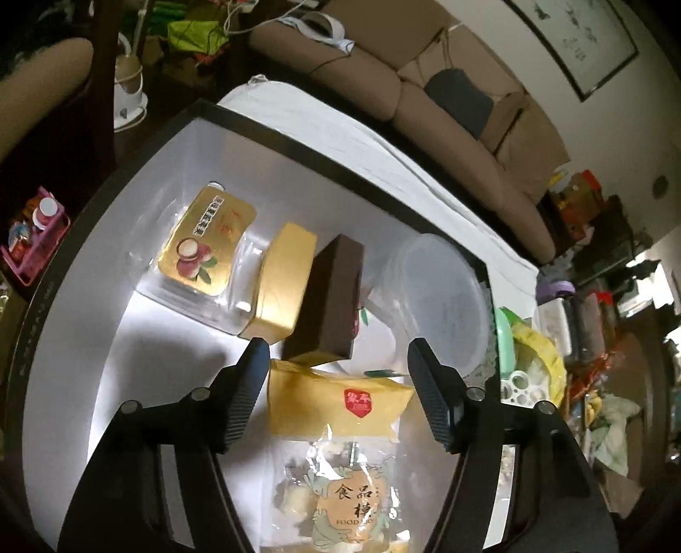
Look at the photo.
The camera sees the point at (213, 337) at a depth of 185 millimeters.
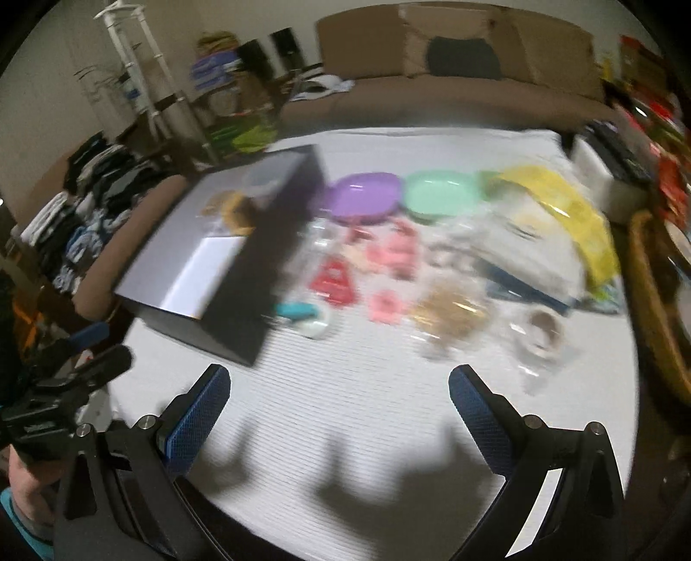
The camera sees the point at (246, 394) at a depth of 286 millimeters.
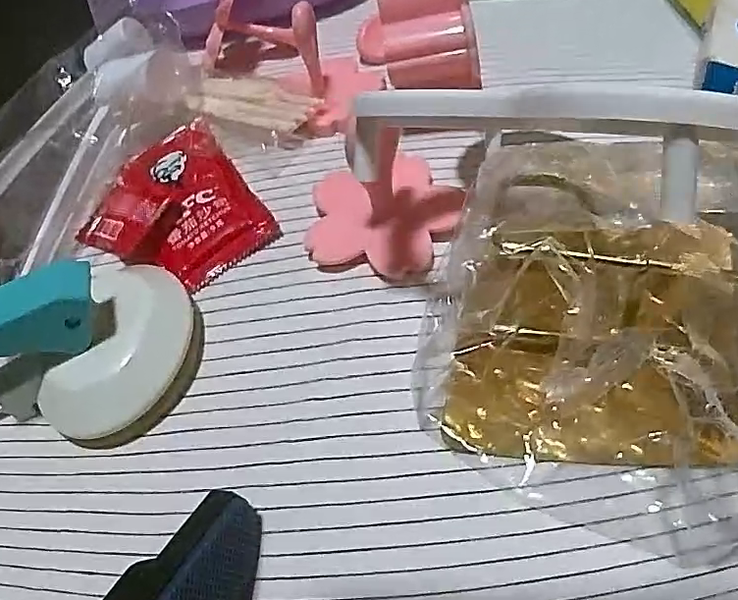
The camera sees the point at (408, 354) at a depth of 137 millimeters.
